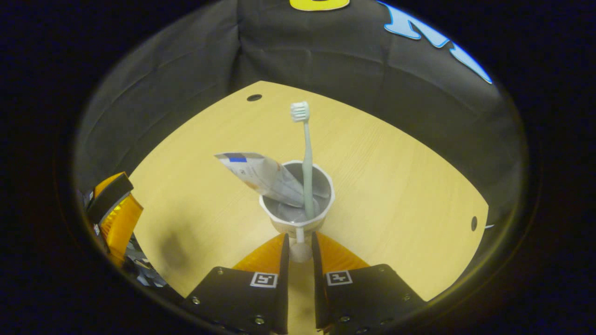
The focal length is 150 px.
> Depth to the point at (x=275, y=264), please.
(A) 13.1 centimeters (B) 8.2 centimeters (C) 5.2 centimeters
B
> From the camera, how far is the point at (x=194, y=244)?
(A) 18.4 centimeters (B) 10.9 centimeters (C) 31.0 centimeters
A
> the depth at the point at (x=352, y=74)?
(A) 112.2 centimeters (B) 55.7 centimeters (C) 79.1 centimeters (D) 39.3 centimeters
D
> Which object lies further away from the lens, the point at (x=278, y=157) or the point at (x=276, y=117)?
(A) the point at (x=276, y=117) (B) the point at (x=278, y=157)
A
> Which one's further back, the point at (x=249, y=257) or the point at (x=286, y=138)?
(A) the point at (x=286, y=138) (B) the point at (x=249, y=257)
A
